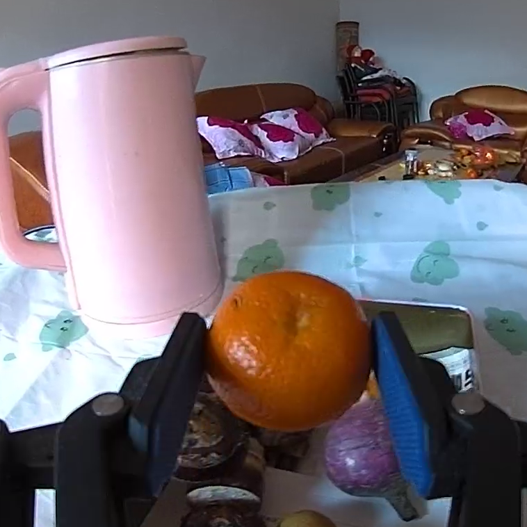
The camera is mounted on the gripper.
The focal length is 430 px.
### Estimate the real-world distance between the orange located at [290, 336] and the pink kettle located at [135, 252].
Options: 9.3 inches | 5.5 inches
9.3 inches

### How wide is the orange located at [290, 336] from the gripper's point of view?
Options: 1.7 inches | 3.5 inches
1.7 inches

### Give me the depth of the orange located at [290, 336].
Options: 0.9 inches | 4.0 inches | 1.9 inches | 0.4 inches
4.0 inches

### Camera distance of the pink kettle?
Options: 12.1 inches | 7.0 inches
12.1 inches

